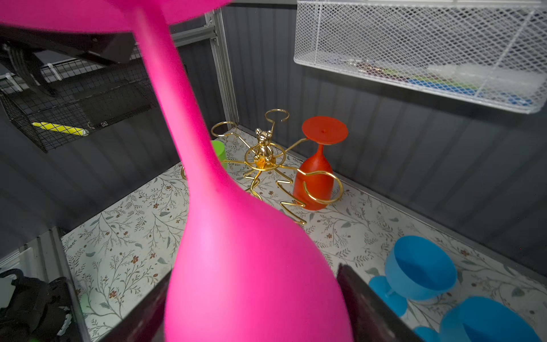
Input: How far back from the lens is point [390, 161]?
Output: Roughly 54.3 cm from the viewpoint.
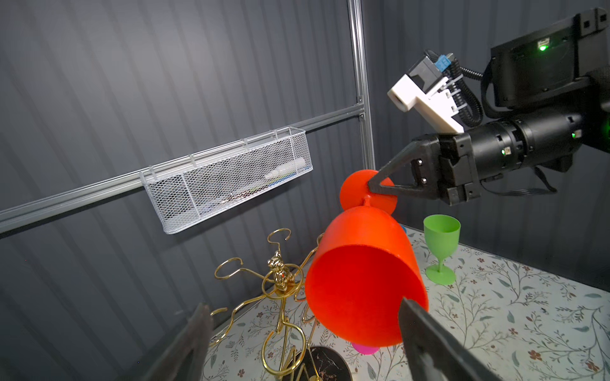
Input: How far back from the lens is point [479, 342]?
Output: Roughly 45.8 cm from the viewpoint.
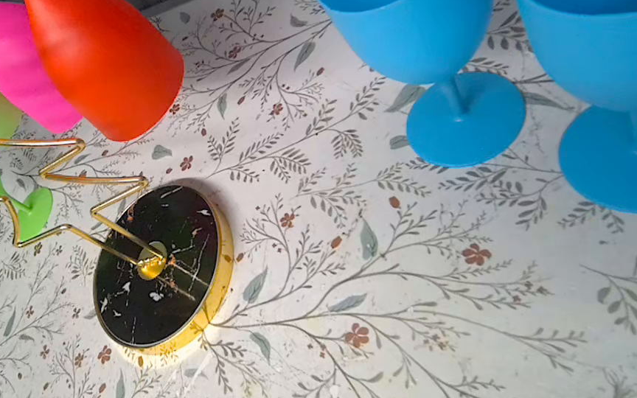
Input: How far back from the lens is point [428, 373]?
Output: Roughly 35.1 cm from the viewpoint.
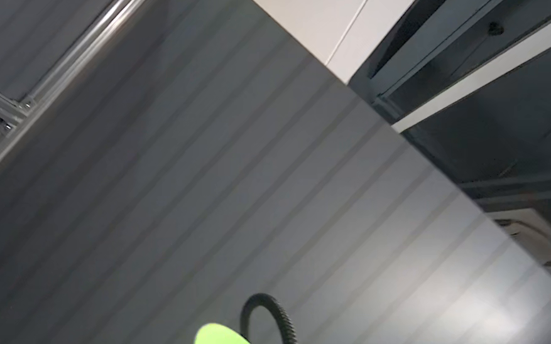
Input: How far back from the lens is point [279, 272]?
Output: Roughly 80.3 cm from the viewpoint.
